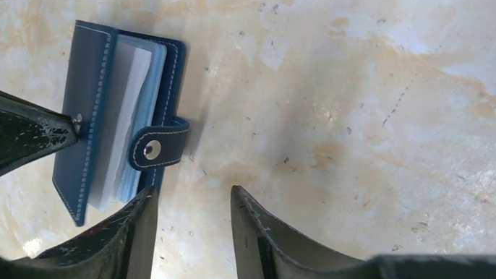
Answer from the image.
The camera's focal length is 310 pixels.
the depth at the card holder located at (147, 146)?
roughly 14.5 centimeters
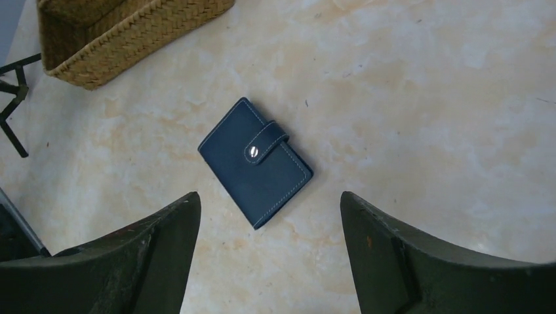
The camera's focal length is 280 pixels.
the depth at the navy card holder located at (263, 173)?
roughly 25.6 centimeters
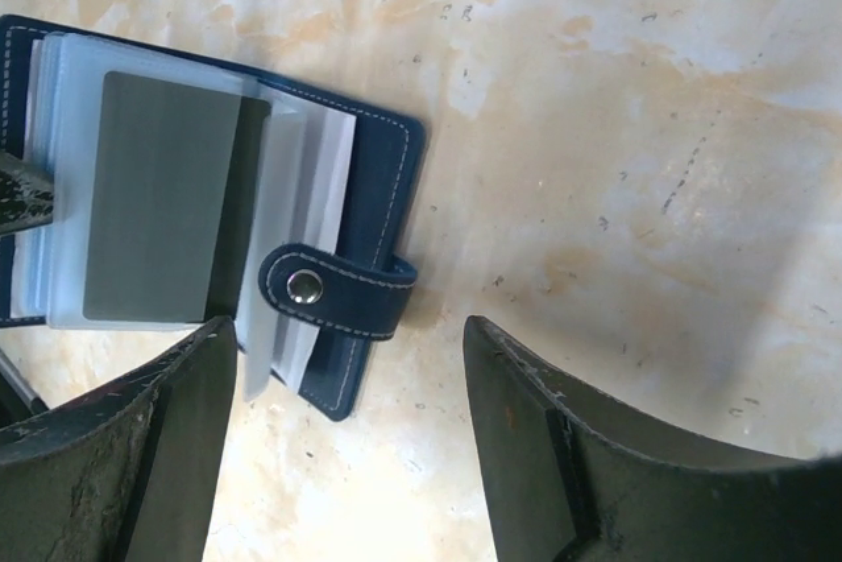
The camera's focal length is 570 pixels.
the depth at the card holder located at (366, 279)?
roughly 15.7 centimeters
